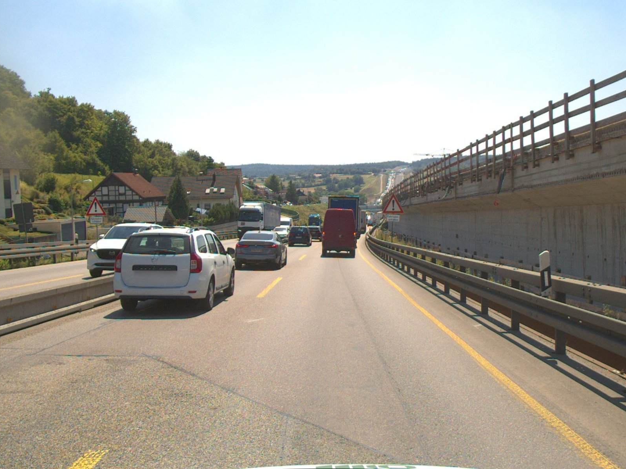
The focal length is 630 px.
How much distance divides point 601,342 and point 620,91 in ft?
31.8

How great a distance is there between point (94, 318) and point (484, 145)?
59.8ft

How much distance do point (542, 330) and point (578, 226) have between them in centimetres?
965

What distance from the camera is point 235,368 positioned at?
7018 mm

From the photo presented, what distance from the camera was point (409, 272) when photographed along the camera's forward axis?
23.5m

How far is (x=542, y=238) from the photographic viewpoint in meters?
22.4

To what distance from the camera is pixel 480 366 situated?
7.20 m

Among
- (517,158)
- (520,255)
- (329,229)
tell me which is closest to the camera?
(517,158)

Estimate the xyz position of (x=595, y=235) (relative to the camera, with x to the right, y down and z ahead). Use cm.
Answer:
(817, 3, 1805)

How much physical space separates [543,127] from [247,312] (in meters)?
11.6

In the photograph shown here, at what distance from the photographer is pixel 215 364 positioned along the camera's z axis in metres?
7.25

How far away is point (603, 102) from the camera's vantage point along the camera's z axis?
14.8 meters

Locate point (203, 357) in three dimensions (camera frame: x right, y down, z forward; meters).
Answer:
(-1.30, 1.39, 7.54)

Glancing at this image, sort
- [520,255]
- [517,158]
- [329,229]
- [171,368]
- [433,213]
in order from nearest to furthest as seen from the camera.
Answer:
[171,368] < [517,158] < [520,255] < [329,229] < [433,213]

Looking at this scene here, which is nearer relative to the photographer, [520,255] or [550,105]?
[550,105]

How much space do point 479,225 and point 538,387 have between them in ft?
85.4

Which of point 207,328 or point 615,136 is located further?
point 615,136

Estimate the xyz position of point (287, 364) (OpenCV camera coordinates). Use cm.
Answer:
(-29, 141, 722)

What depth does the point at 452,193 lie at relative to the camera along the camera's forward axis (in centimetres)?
3288

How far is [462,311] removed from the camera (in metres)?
12.2

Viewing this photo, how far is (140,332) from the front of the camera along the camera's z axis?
9.48 m

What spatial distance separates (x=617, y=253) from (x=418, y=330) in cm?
970

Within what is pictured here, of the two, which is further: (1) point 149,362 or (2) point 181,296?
(2) point 181,296
